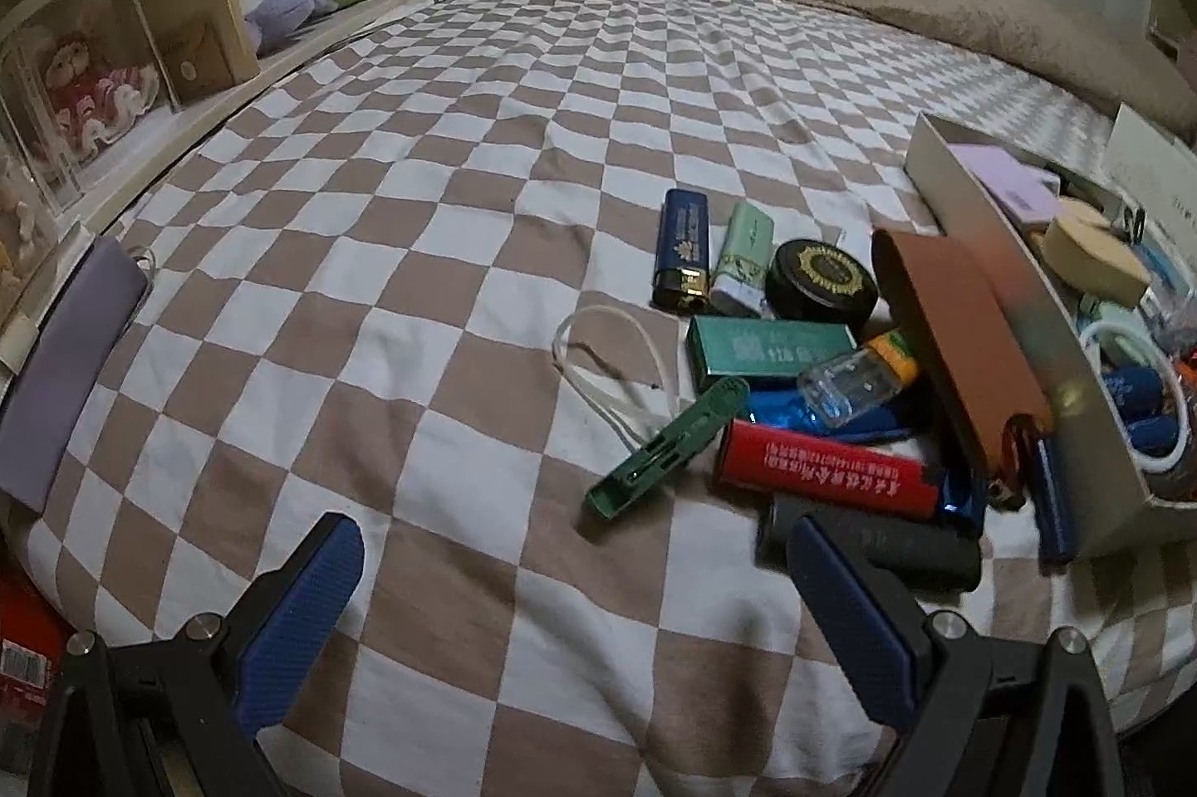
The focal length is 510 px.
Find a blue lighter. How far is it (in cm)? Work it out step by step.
Location: (682, 251)
Edge pixels: (656, 249), (710, 255)
Apparent span = sqrt((710 - 656)^2 + (255 - 249)^2) = 54 px
True span ≈ 2.3 cm
Distance from the camera = focal length * true span / apparent span = 510 * 2.3 / 54 = 21.7 cm
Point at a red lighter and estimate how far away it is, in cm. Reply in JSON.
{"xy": [826, 471], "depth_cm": 13.2}
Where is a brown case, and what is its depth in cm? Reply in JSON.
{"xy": [963, 343], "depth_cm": 14.3}
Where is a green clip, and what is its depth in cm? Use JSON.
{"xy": [668, 447], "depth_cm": 13.4}
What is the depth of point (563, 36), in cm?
46.4
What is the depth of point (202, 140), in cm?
33.0
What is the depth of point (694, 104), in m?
0.358
